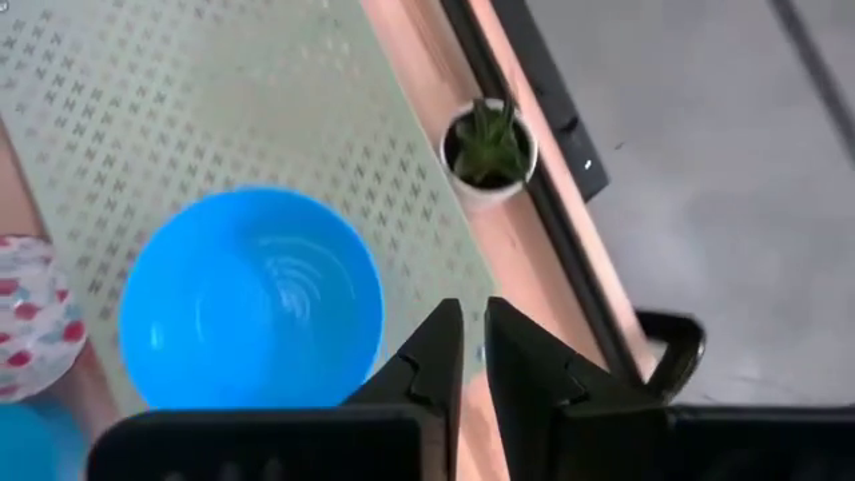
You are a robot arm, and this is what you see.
**Question:** Which side of the floral mini bowl at (43, 329) do I nudge, right or left, so it ends up closer to the middle of the image?
**Answer:** left

**Question:** If the photo were rotated a quarter turn counterclockwise, would the floral mini bowl at (43, 329) end up nearer the bottom or top?
**Answer:** bottom

**Question:** Hit the blue bowl at (250, 311) from its left side, as seen in the image: would it move toward the picture's middle?
**Answer:** yes

